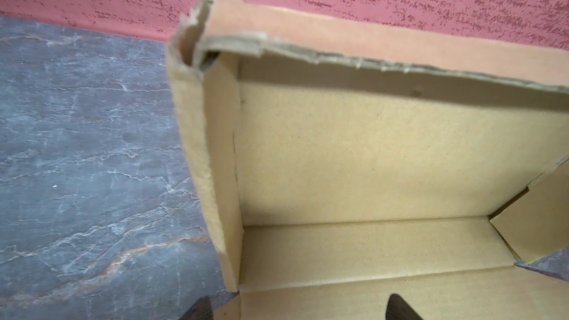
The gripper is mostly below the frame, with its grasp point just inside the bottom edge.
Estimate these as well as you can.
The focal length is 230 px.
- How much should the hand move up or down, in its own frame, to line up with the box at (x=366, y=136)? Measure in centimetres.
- The up/down offset of the box at (x=366, y=136) from the tool axis, in the gripper's frame, is 5 centimetres up.
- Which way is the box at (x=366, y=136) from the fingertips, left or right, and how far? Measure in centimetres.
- I need to move sideways to line up with the box at (x=366, y=136), and the move is 4 centimetres to the right.
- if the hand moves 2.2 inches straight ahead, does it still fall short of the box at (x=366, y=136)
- yes
